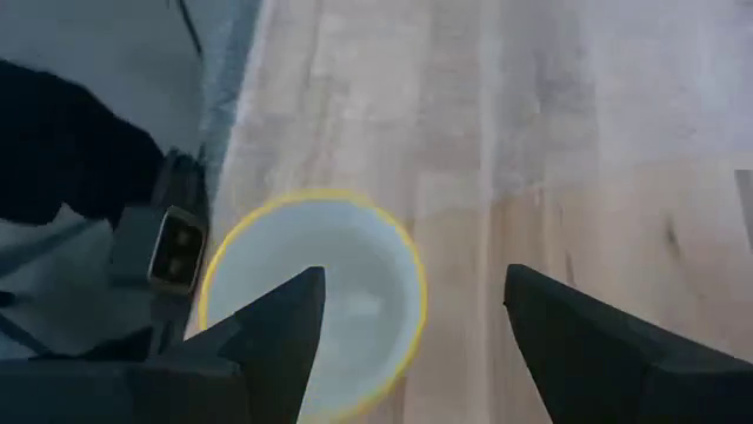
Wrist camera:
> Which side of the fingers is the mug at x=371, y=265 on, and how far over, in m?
Left 0.013 m.
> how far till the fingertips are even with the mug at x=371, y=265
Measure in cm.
4.0 cm.
